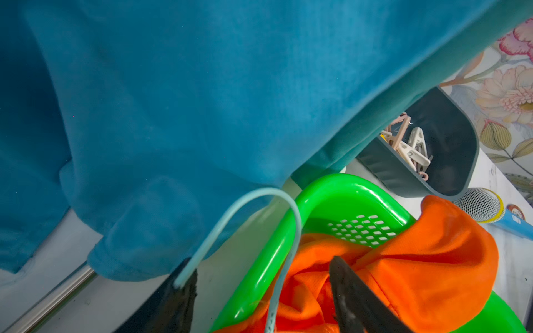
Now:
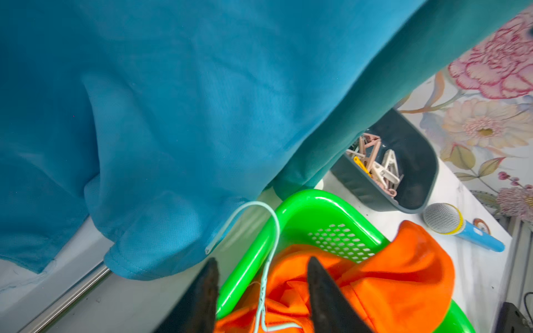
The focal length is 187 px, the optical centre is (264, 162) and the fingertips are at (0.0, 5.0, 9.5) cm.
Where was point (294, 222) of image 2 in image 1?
[316, 212]
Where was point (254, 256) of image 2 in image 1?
[272, 256]
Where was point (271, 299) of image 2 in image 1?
[281, 302]
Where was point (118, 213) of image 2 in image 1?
[102, 204]
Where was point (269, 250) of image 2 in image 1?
[290, 249]
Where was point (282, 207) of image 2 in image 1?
[303, 195]
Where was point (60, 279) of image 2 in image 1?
[42, 279]
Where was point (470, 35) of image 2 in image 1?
out of view
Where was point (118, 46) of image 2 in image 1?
out of view
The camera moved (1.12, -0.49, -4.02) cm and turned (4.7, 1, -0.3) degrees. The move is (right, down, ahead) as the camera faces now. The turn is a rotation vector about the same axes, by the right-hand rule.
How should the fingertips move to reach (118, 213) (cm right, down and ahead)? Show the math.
Match in image 1: (102, 204)
Lens distortion: small
Corrected for the turn = (102, 204) rotated by (-4.7, -1, 0.3) degrees = (92, 220)
Parallax in x = 92 - 118 = -26 px
Pixels from centre = 92 - 264 = -172 px
Depth = (focal length * move right - pixels from centre * move ahead) / parallax = (187 * 1.12 - (-172) * (-4.02)) / (-26) = (209.44 - 691.44) / (-26) = -482 / (-26) = 18.5 cm
Right of the camera ~ -14.5 cm
Down from the camera ~ 4.8 cm
From the fingertips = (right, down, depth) - fingertips = (-14.5, 4.8, 18.5) - (0.0, 5.0, 9.5) = (-14.5, -0.2, 9.0) cm
Between the fingers? no
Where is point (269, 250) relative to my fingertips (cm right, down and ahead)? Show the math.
Match in image 1: (290, 249)
Lens distortion: small
Corrected for the turn = (290, 249) rotated by (-4.7, -1, 0.3) degrees = (287, 268)
Parallax in x = 287 - 269 = 18 px
Pixels from centre = 287 - 264 = 23 px
Depth = (focal length * move right - pixels from centre * move ahead) / parallax = (187 * 1.12 - 23 * (-4.02)) / 18 = (209.44 - (-92.46)) / 18 = 301.9 / 18 = 16.8 cm
Right of the camera ~ 0.5 cm
Down from the camera ~ 7.4 cm
From the fingertips = (right, down, depth) - fingertips = (0.5, 7.4, 16.8) - (0.0, 5.0, 9.5) = (0.5, 2.4, 7.3) cm
Between the fingers? no
